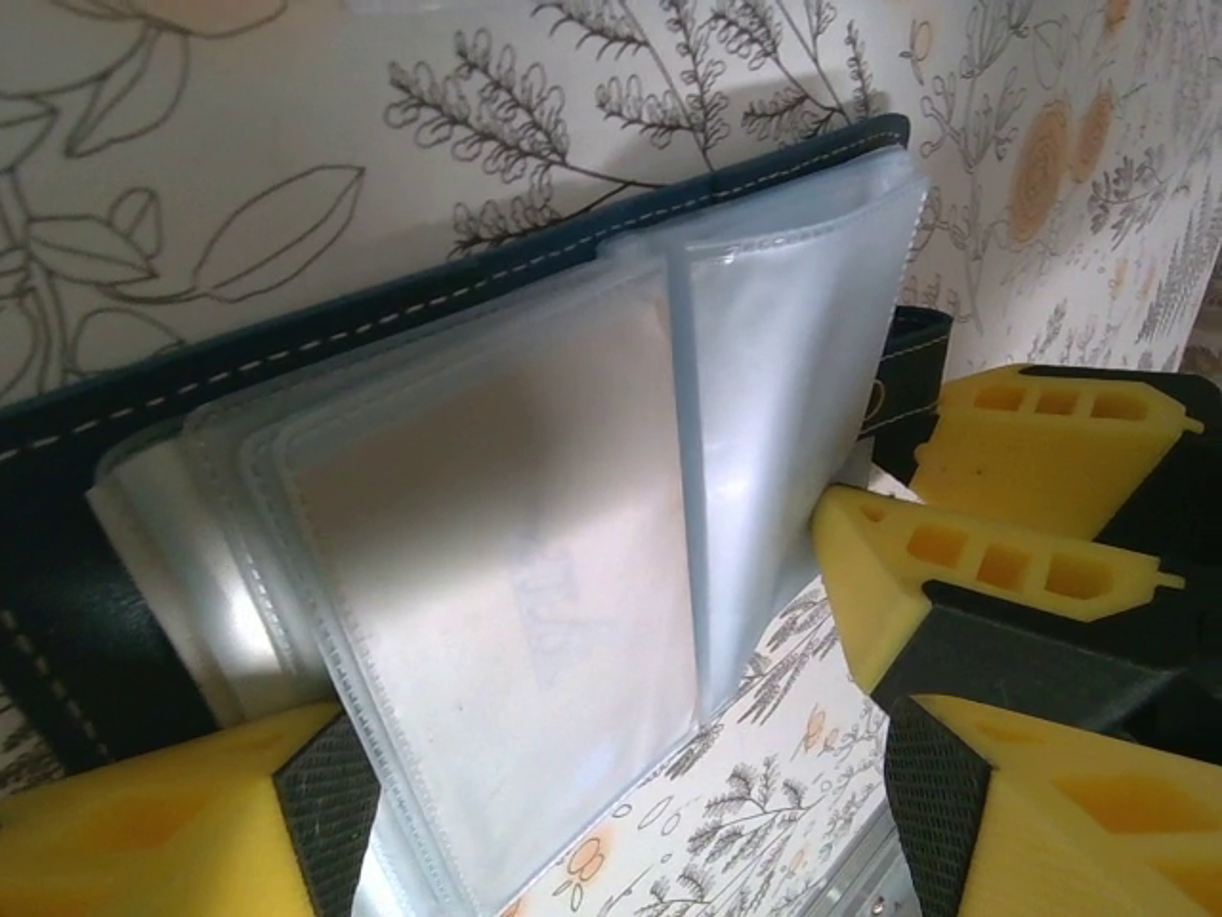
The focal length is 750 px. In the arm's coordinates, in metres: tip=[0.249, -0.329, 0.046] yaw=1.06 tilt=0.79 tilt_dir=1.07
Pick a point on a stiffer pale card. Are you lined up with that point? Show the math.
Stiffer pale card: pixel (497, 554)
Where the gripper would land if it went straight down: (535, 662)
Error right in the picture: about -0.005 m
Error up in the picture: about 0.021 m
Picture right, in the arm's axes = (cos(yaw), sin(yaw)) = (cos(1.06), sin(1.06)) = (0.489, 0.872)
Picture up, in the arm's axes = (-sin(yaw), cos(yaw)) = (-0.872, 0.489)
Move = error right * picture right + error up * picture up = -0.005 * (0.489, 0.872) + 0.021 * (-0.872, 0.489) = (-0.021, 0.006) m
New position = tip + move = (0.249, -0.329) + (-0.021, 0.006) = (0.228, -0.323) m
Length of the move = sqrt((-0.021)^2 + 0.006^2) = 0.022 m
Lined up (within 0.02 m)? 0.022 >= 0.02, so no
